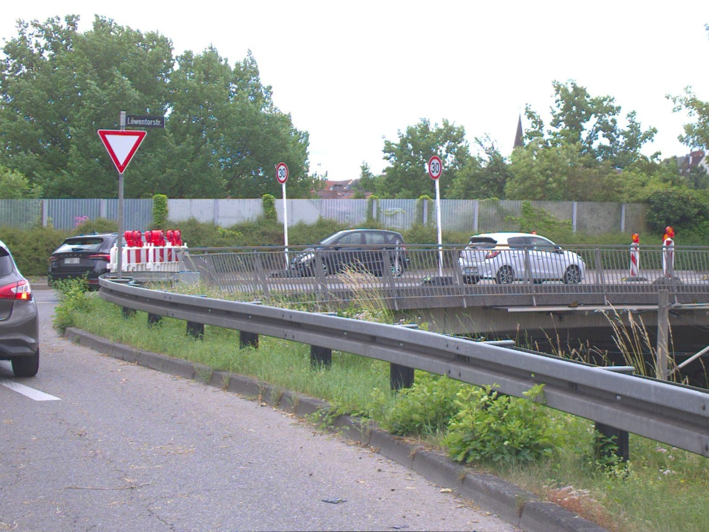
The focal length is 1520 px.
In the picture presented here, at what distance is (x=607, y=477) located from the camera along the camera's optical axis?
350 inches

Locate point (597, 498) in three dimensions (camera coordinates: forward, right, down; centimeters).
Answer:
(780, 125, 118)

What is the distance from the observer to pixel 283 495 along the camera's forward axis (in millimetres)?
9009

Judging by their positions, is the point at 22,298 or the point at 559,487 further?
the point at 22,298

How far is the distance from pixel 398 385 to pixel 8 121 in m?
66.6

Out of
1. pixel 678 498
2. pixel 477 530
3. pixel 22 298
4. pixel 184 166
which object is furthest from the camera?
pixel 184 166

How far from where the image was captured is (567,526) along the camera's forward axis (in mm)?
7538

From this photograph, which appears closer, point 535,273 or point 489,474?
point 489,474

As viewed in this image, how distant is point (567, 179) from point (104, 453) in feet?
166

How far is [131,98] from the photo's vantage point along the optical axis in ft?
233

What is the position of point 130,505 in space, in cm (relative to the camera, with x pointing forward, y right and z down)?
(869, -128, 136)

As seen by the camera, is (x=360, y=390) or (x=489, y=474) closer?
(x=489, y=474)

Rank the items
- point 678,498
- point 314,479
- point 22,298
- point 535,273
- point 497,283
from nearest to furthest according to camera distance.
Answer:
point 678,498 → point 314,479 → point 22,298 → point 497,283 → point 535,273

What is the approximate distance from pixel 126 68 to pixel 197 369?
200 ft

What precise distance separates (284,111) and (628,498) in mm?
66322

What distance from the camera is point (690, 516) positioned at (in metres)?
7.61

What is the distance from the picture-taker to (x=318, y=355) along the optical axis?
53.2ft

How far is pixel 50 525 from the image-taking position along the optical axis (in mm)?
8133

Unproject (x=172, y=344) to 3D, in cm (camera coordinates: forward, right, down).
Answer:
(1762, -211, 91)

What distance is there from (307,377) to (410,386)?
1.21 m

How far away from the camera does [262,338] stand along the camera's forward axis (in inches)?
654

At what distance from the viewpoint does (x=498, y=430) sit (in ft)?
30.1

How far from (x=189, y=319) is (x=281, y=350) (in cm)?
474
